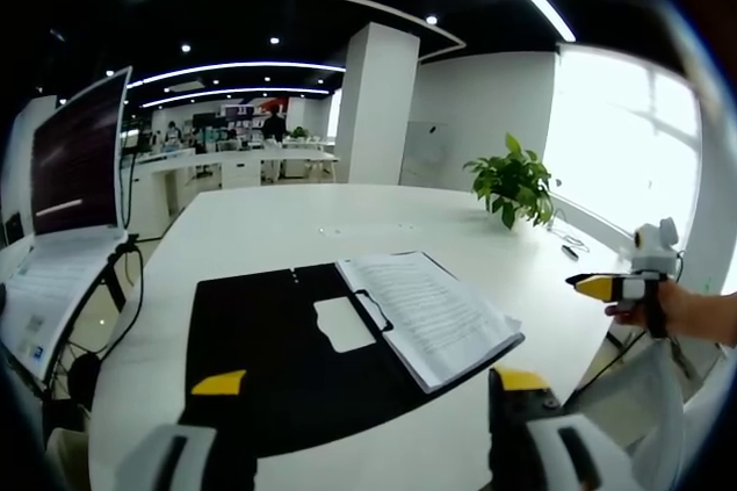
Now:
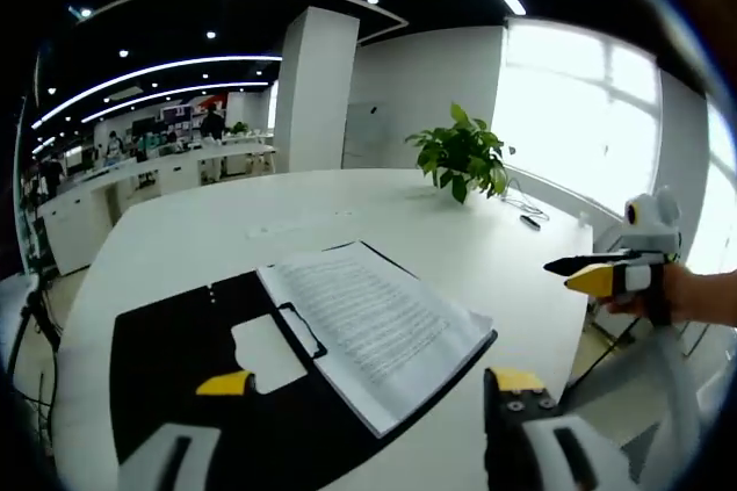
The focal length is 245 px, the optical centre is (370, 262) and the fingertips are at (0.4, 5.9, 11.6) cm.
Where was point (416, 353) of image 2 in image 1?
[460, 338]
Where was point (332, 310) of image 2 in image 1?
[399, 299]
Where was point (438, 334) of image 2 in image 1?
[478, 327]
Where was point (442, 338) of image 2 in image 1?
[481, 330]
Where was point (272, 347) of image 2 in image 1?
[348, 320]
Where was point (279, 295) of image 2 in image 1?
[355, 283]
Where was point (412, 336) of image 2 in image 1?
[458, 325]
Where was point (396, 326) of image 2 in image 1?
[447, 317]
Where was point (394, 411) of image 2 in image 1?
[440, 375]
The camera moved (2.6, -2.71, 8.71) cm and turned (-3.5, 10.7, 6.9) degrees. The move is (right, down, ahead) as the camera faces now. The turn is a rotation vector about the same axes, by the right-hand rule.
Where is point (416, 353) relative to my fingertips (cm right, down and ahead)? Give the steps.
Match in image 1: (460, 338)
Lens distortion: small
Corrected for the turn = (460, 338) rotated by (3.5, -10.7, -6.9) degrees = (417, 311)
Disparity in y = 311 − 353 = -42 px
Pixels from centre = 311 − 262 = 49 px
Depth = (focal length × move down − pixels from centre × move ahead) / disparity = (245 × (-2.71) − 49 × 8.71) / (-42) = (-663.95 − 426.79) / (-42) = -1090.74 / (-42) = 26.0 cm
Right of the camera ≈ 5.2 cm
Down from the camera ≈ 10.3 cm
From the fingertips = (right, down, depth) − fingertips = (5.2, 10.3, 26.0) − (0.4, 5.9, 11.6) = (4.8, 4.4, 14.4) cm
Between the fingers? no
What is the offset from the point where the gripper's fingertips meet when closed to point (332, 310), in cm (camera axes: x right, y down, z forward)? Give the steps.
Match in image 1: (399, 299)
Lens distortion: small
Corrected for the turn = (399, 299) rotated by (3.5, -10.7, -6.9) degrees = (356, 283)
Disparity in y = 283 − 310 = -27 px
Pixels from centre = 283 − 262 = 21 px
Depth = (focal length × move down − pixels from centre × move ahead) / disparity = (245 × (-2.71) − 21 × 8.71) / (-27) = (-663.95 − 182.91) / (-27) = -846.86 / (-27) = 31.4 cm
Right of the camera ≈ -4.9 cm
Down from the camera ≈ 6.3 cm
From the fingertips = (right, down, depth) − fingertips = (-4.9, 6.3, 31.4) − (0.4, 5.9, 11.6) = (-5.3, 0.4, 19.8) cm
Between the fingers? no
